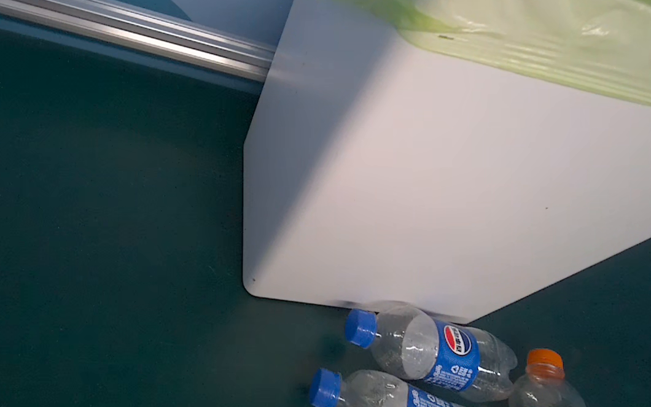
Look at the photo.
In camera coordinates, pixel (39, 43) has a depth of 42.5 centimeters.
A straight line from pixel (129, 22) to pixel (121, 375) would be 31.4 centimeters long.
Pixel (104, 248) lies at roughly 34.6 centimeters from the camera.
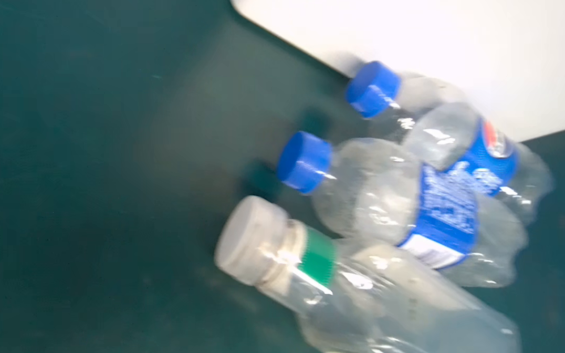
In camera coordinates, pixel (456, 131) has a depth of 24.5 centimeters.
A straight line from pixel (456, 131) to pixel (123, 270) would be 21.2 centimeters long.
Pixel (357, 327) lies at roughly 17.8 centimeters from the camera.
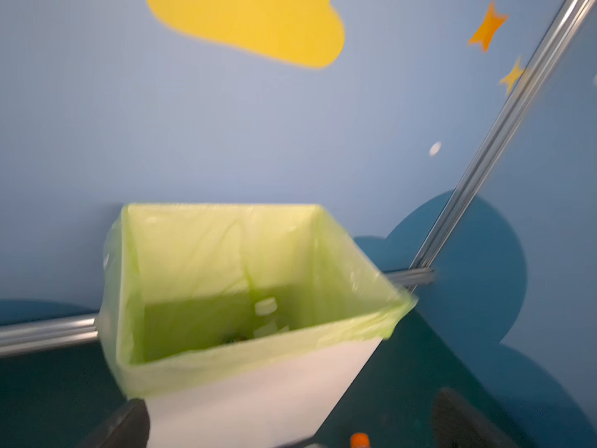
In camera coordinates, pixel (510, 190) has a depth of 65.5 centimeters.
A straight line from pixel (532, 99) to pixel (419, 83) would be 29.5 centimeters long.
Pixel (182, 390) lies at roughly 21.5 centimeters from the camera.
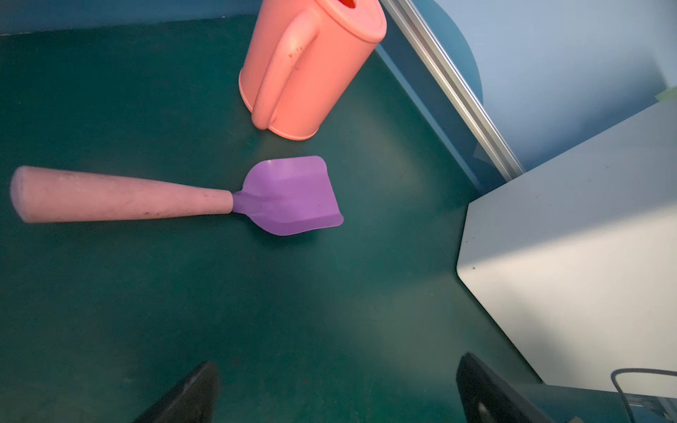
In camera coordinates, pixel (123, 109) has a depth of 17.1 centimeters.
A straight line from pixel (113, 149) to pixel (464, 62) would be 51.7 centimeters long.
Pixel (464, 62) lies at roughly 42.3 centimeters from the camera.
